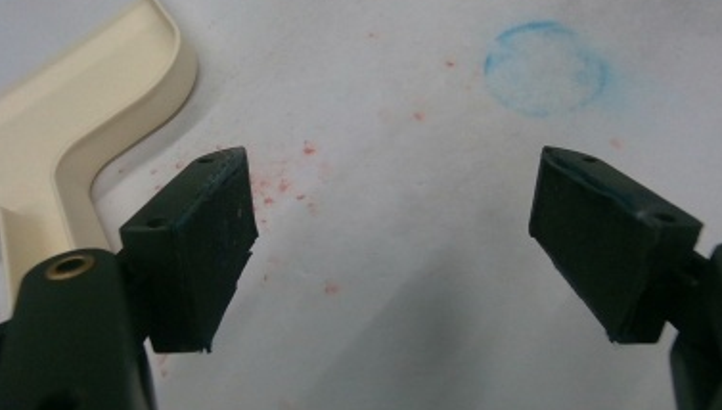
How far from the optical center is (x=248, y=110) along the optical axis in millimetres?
187

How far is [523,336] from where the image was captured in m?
0.12

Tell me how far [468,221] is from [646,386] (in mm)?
67

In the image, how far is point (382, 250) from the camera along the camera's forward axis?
14.3 centimetres

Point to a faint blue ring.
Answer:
(544, 58)

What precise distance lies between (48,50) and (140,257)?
0.24 metres

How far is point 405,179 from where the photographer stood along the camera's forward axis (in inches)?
6.05

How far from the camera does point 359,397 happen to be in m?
0.12

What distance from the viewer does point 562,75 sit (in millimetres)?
158

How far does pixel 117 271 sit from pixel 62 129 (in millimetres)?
181

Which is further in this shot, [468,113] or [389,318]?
[468,113]

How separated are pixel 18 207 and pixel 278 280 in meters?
0.14

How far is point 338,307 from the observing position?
138mm

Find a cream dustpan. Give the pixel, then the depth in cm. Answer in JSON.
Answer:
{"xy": [52, 135], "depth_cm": 21.0}

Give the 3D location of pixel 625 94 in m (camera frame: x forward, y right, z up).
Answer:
(0.148, 0.097, 0.040)

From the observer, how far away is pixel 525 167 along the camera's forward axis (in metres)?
0.14

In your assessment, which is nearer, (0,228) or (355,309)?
(355,309)

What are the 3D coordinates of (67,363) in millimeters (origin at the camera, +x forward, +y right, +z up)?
(56, -39, -21)

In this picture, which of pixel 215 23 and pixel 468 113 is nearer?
pixel 468 113
